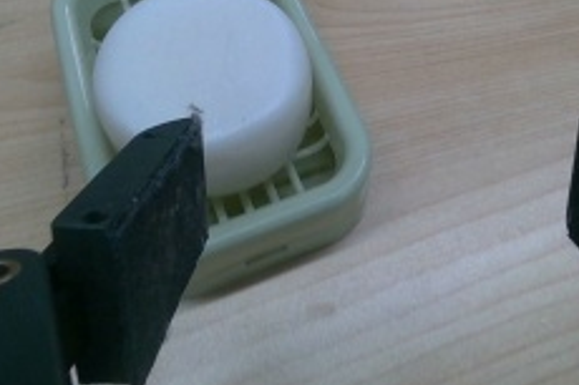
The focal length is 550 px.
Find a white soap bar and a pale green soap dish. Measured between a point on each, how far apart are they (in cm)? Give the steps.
White soap bar: pixel (202, 54), depth ≈ 16.7 cm
Pale green soap dish: pixel (280, 220), depth ≈ 15.8 cm
Offset in the image plane ≈ 5.5 cm
Depth offset = 16.7 - 15.8 = 0.9 cm
Total distance = √(offset in the image plane² + depth offset²) = √(5.5² + 0.9²) = 5.6 cm
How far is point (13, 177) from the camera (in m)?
0.195
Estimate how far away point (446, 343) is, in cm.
17.3
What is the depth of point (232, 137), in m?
0.155
